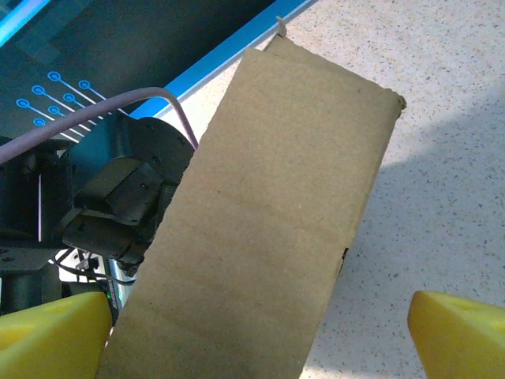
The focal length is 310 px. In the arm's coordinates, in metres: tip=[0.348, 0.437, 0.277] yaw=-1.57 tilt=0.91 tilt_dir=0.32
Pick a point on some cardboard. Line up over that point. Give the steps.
Cardboard: at (230, 295)
Where the gripper would land: (258, 307)
Gap right in the picture ≈ -0.005 m
Gap up in the picture ≈ 0.003 m
Picture right, in the arm's axes = (cos(yaw), sin(yaw)) = (cos(-1.57), sin(-1.57)) = (0.001, -1.000)
Picture up, in the arm's axes = (-sin(yaw), cos(yaw)) = (1.000, 0.001)
Move = gap right × picture right + gap up × picture up = -0.005 × (0.001, -1.000) + 0.003 × (1.000, 0.001) = (0.003, 0.005) m
Target = tip + move = (0.348, 0.437) + (0.003, 0.005) = (0.351, 0.442) m
Length of the move = √(0.003² + 0.005²) = 0.006 m
Already lined up (within 0.02 m)? 0.006 < 0.02, so yes
